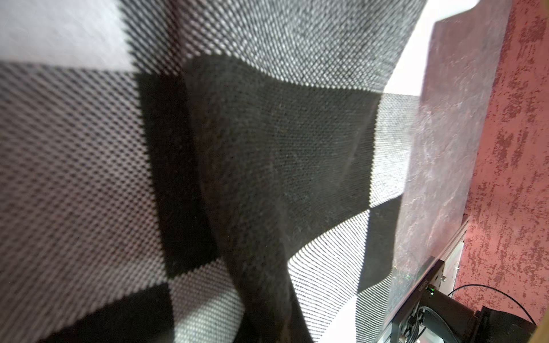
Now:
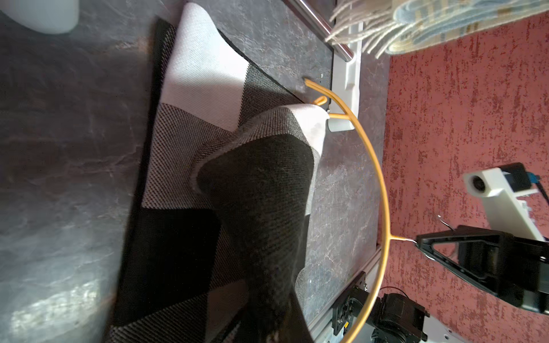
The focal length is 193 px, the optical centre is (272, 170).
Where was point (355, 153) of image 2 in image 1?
[450, 78]
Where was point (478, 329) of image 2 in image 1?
out of view
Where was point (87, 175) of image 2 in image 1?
out of view
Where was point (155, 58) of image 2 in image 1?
out of view
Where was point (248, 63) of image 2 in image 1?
out of view
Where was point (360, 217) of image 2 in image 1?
[446, 188]
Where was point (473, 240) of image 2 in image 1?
moved
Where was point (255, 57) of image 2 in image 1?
out of view
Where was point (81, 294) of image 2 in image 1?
out of view
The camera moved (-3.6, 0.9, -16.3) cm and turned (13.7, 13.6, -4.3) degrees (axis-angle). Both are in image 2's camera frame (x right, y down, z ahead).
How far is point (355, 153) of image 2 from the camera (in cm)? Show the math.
Match in image 1: (450, 78)
Lens distortion: small, but non-square pixels can throw off triangulation
Depth ≈ 47.9 cm
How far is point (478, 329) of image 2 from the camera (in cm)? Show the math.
Match in image 1: out of view, so can't triangulate
Depth ≈ 56.6 cm
